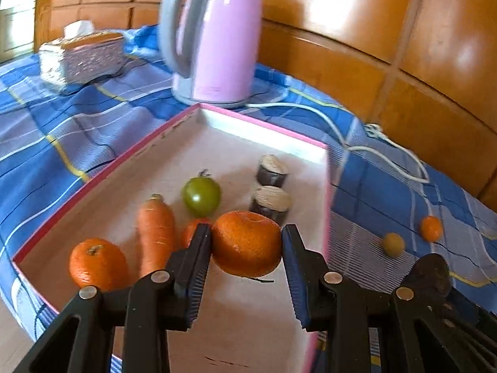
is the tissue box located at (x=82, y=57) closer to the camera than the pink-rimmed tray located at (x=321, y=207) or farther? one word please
farther

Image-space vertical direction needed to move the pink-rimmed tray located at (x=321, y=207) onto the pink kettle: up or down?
up

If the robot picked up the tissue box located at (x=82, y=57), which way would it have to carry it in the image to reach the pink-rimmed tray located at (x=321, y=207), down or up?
down

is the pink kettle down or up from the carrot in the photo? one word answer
up

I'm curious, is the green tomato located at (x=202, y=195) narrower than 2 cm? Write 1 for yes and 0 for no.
0

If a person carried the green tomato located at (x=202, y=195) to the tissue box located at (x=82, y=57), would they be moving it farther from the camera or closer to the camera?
farther

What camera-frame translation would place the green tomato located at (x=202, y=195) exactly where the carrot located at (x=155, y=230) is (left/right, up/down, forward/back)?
left: 2.6 cm, down: 2.0 cm, back: 4.1 cm

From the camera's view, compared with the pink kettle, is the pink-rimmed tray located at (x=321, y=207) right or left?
right

